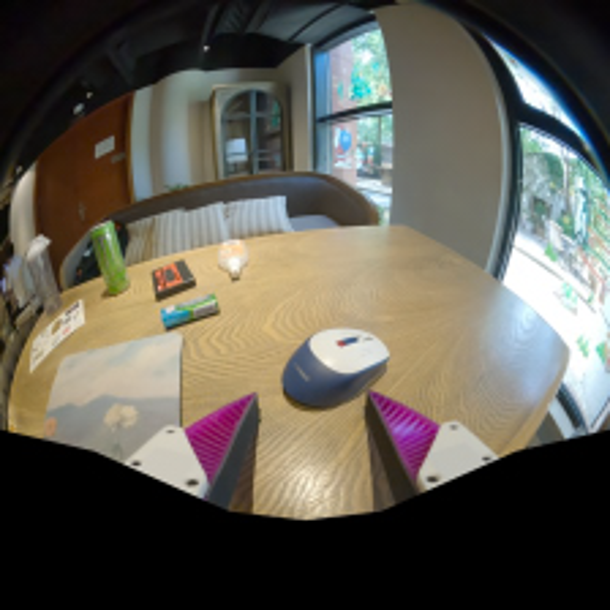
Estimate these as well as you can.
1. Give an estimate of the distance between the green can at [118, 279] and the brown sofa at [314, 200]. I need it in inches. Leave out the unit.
50.0
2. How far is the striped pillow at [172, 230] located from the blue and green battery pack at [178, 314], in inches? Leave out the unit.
41.0
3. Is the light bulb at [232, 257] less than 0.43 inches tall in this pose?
no
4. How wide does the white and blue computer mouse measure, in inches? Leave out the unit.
2.5
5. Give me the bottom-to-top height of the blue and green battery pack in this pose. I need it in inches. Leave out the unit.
0.9
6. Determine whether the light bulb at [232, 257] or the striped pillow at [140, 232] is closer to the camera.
light bulb
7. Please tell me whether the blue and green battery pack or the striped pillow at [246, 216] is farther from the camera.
striped pillow
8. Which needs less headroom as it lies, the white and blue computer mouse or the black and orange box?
black and orange box
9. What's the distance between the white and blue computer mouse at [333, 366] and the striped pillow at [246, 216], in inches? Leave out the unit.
45.3
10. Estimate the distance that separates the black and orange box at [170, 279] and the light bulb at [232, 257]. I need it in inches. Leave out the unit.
5.0
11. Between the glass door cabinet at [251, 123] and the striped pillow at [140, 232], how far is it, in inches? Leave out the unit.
68.1
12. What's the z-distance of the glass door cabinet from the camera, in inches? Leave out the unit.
75.9
